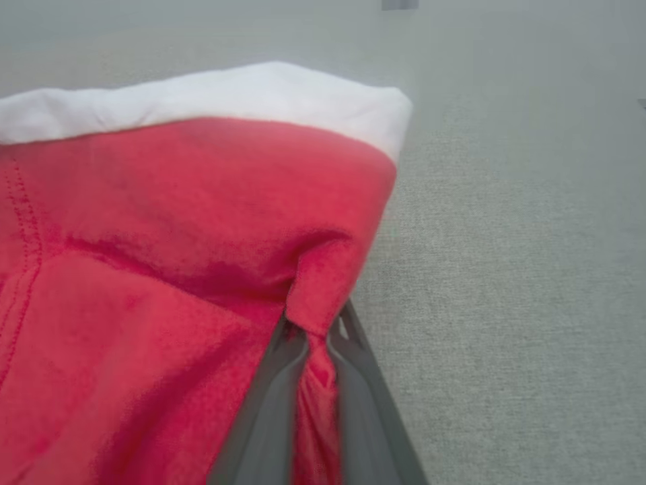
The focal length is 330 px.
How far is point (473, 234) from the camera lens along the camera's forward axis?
198 millimetres

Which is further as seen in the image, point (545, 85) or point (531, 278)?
point (545, 85)

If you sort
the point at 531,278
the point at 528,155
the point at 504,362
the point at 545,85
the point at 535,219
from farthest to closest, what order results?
the point at 545,85 → the point at 528,155 → the point at 535,219 → the point at 531,278 → the point at 504,362

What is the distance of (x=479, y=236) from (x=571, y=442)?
0.360ft

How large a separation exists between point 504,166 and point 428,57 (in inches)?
6.14

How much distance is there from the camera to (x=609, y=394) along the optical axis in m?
0.142

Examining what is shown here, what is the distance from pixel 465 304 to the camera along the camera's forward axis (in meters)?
0.171

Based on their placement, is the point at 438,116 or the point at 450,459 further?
the point at 438,116

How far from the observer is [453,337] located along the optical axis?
16.0 cm

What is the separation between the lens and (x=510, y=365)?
5.96 inches

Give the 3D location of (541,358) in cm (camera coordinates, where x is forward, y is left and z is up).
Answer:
(15.3, -10.2, -5.4)

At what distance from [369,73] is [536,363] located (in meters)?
0.269

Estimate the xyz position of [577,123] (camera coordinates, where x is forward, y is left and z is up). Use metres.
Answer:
(0.266, -0.197, 0.092)

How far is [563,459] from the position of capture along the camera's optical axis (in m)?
0.127

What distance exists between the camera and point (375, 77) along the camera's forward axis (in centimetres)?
30.9

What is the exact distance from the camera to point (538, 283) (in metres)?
0.178

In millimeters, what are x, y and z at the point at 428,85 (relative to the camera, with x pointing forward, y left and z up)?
(303, -92, 137)

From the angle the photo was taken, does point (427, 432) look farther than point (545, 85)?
No

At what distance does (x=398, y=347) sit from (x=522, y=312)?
67 millimetres

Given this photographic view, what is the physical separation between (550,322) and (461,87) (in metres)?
0.221

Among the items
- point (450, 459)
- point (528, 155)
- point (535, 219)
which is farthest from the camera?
point (528, 155)

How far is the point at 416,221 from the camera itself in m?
0.205

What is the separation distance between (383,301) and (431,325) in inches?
1.02
